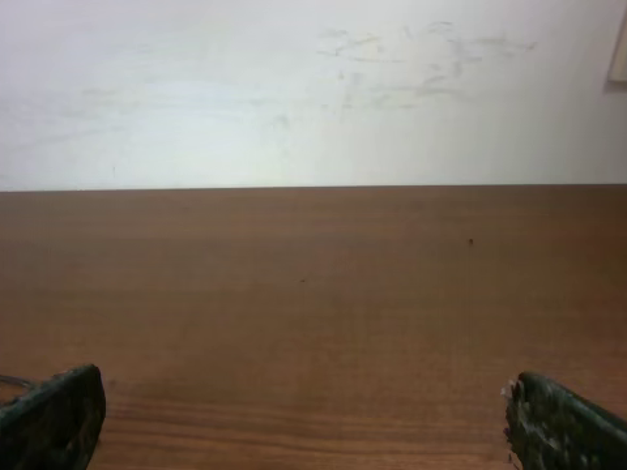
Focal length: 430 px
Of point (179, 430) and point (289, 167), the camera is closer to point (179, 430).
Taking depth into account, point (418, 402) and point (423, 342) are 6.1 cm apart.
Judging by eye, point (54, 29) is 55.5 cm from the camera.
